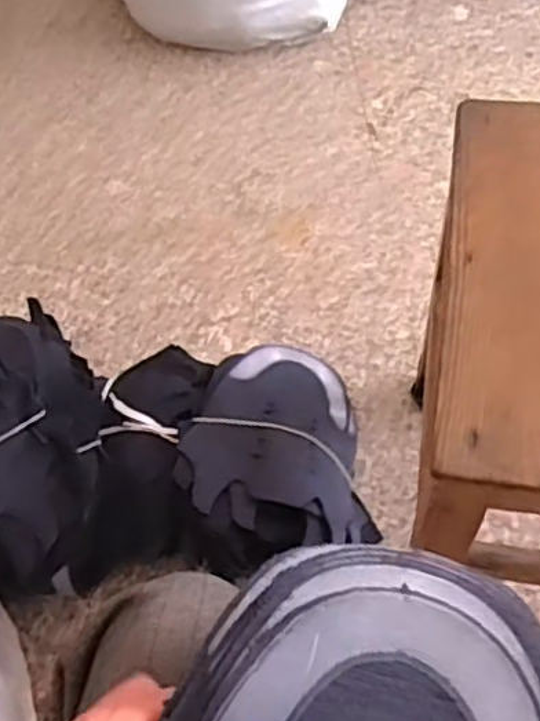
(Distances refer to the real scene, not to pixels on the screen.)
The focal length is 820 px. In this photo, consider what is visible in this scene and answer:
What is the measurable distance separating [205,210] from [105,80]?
0.325 metres

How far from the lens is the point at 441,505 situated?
1.844 ft

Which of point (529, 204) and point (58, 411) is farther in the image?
point (58, 411)

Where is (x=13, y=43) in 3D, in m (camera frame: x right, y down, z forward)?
(-0.428, -0.527, 1.355)

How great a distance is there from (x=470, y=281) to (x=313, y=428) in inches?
13.39

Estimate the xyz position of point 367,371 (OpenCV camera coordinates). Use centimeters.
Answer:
(12.0, 1.4, 100.7)

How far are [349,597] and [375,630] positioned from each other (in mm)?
17

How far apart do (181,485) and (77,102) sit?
75.6 cm

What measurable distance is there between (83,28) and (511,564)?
1134 mm

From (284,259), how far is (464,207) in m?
0.526

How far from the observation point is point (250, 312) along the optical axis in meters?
1.068

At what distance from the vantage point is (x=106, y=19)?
4.495 ft

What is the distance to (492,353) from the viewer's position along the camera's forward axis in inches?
21.05

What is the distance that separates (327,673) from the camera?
0.334 meters

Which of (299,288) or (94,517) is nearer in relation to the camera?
(94,517)

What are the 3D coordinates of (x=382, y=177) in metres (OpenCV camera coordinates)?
(0.160, -0.261, 1.168)

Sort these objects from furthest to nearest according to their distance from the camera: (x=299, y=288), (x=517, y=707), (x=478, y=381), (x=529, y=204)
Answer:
(x=299, y=288)
(x=529, y=204)
(x=478, y=381)
(x=517, y=707)

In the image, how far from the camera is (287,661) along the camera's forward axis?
0.334 metres

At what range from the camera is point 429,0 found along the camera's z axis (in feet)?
4.462

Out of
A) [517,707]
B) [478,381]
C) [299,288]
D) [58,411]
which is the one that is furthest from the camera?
[299,288]

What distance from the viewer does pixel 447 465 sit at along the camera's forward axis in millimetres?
501

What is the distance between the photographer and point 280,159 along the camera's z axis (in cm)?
120.0
